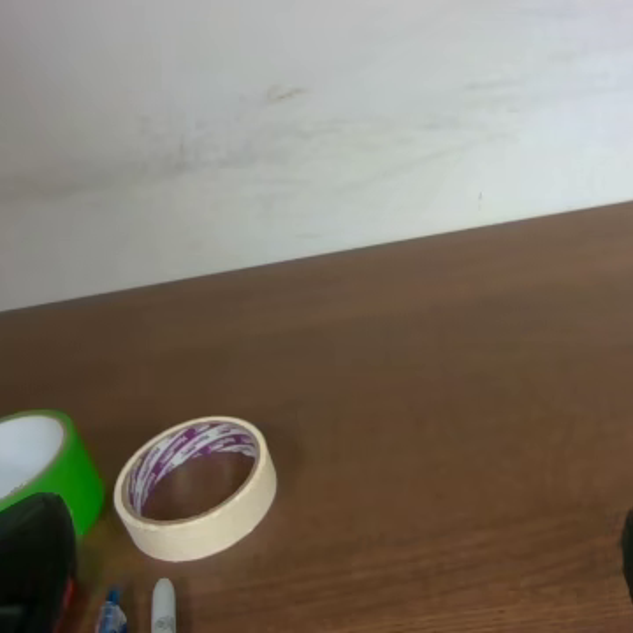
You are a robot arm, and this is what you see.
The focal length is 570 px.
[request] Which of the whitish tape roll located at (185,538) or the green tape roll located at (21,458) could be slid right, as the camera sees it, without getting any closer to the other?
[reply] the whitish tape roll
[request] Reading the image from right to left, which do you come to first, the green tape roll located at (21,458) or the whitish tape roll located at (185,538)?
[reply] the whitish tape roll
